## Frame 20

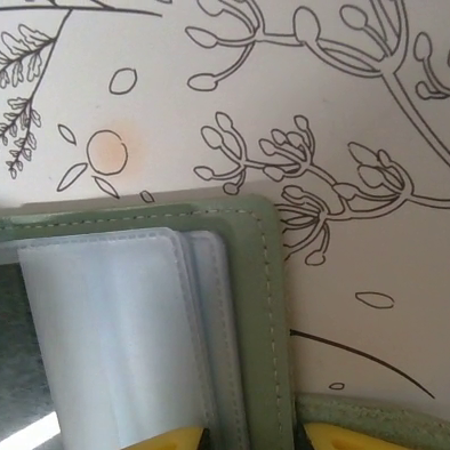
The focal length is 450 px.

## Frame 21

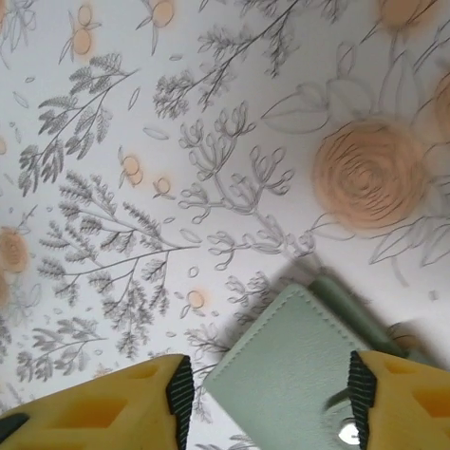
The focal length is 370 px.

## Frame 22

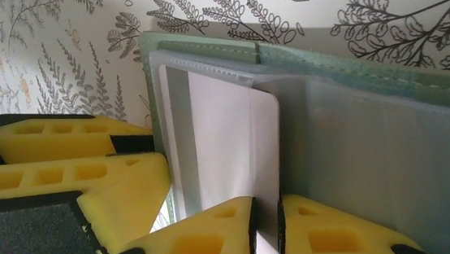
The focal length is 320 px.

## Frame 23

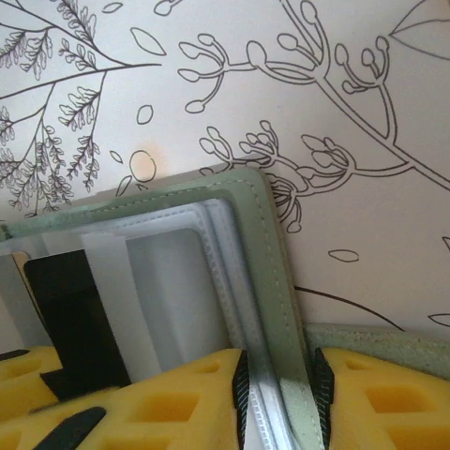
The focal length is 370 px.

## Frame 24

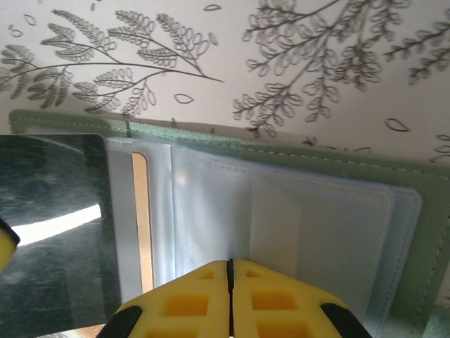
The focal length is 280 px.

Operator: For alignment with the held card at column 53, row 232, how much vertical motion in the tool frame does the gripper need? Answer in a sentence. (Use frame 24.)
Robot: Nudge it 0.6 cm up.
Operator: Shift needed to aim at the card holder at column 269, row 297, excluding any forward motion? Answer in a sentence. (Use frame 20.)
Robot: Correction is 0.3 cm right and 3.2 cm up.
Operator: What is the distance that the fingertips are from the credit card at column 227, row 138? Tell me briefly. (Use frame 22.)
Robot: About 2.4 cm straight-line.
